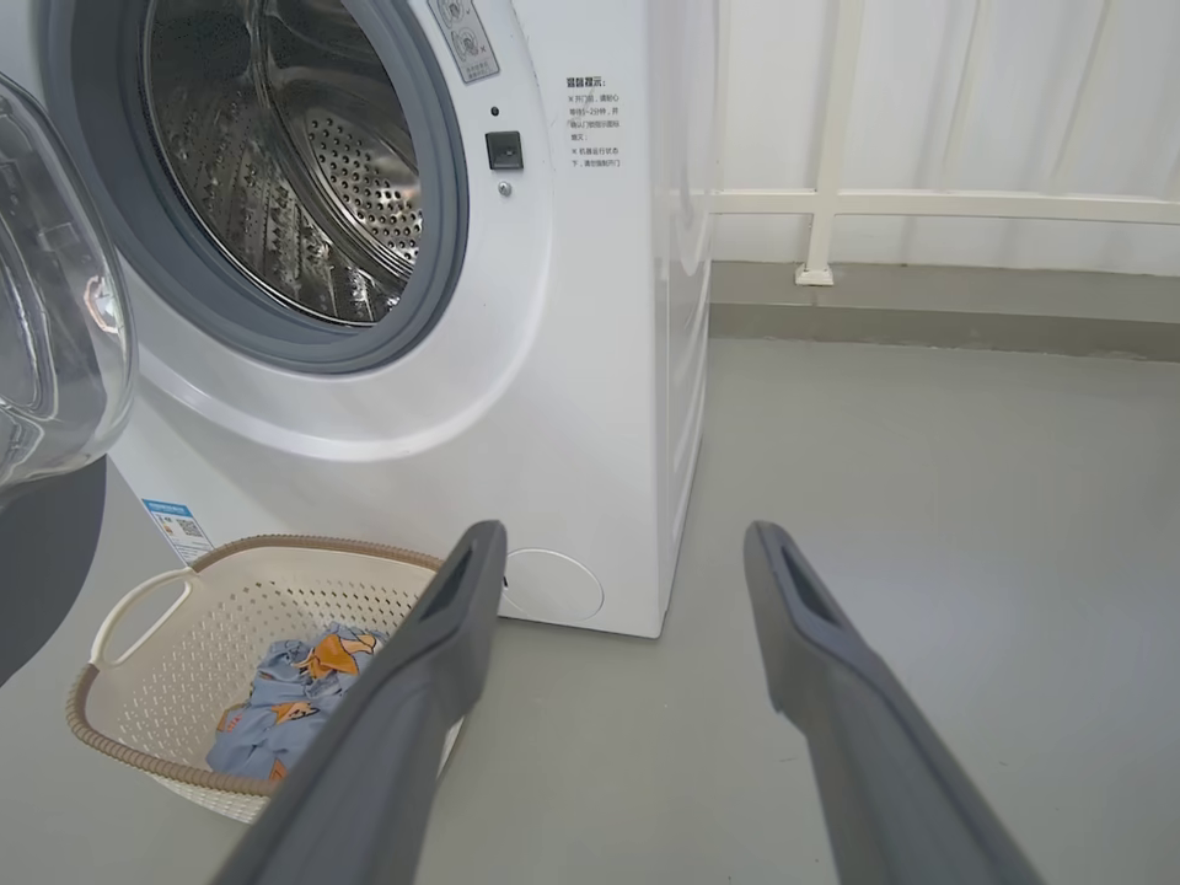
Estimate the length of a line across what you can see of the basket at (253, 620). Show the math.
Physical size ≈ 21.9 cm
Opposite edges: (141, 770), (317, 537)
Apparent size = √((317 − 141)² + (770 − 537)²) = 292 px
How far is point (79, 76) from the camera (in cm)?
39.3
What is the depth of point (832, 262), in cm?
124.1
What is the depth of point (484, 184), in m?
0.375
